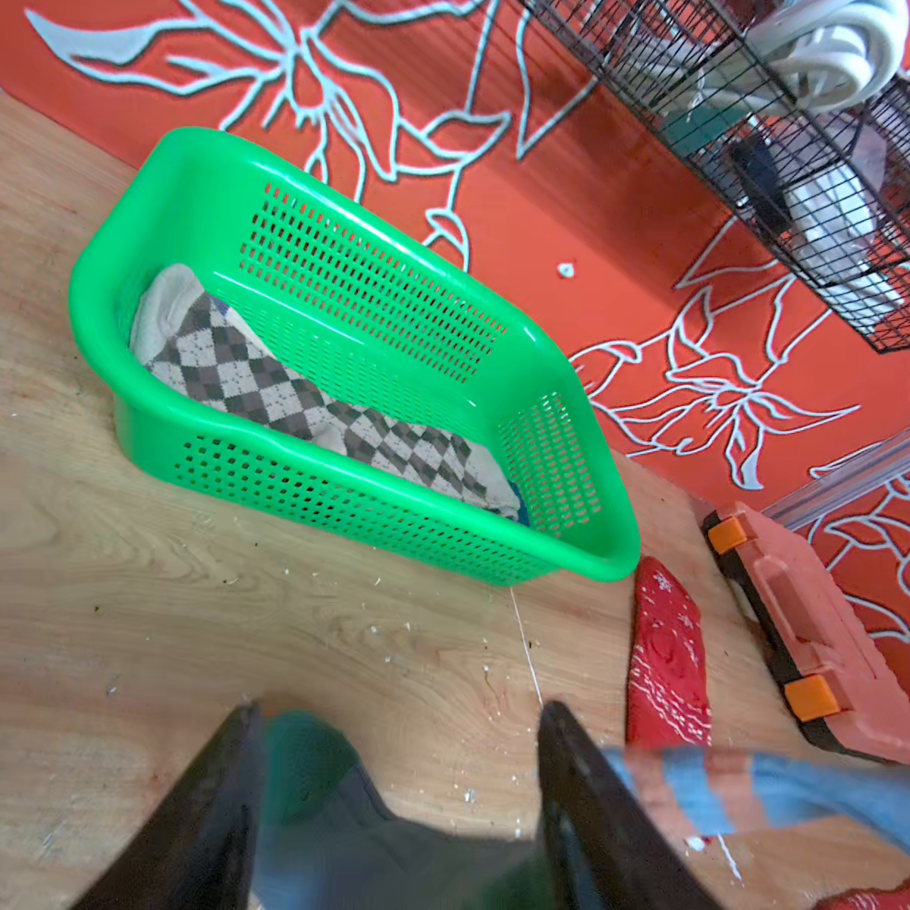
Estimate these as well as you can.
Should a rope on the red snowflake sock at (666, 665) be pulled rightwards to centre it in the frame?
No
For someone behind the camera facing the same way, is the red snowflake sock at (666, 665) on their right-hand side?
Yes
